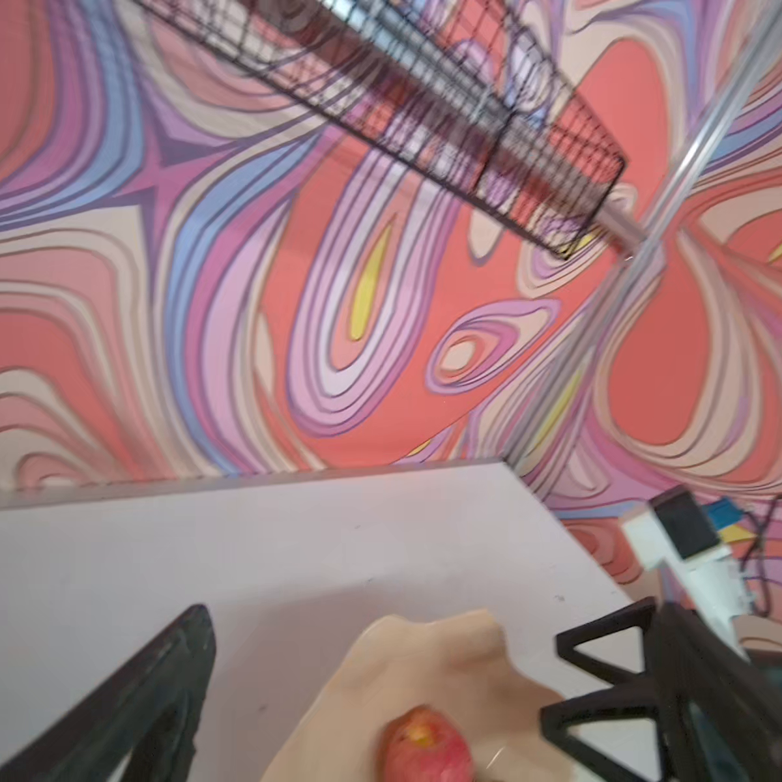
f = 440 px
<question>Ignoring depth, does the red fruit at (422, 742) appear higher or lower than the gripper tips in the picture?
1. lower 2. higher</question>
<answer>1</answer>
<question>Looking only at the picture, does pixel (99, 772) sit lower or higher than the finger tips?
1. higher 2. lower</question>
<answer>2</answer>
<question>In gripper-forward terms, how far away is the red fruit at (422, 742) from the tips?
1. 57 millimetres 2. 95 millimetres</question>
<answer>2</answer>
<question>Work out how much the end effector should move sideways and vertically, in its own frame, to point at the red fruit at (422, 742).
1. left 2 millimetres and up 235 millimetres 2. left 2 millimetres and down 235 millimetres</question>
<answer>2</answer>
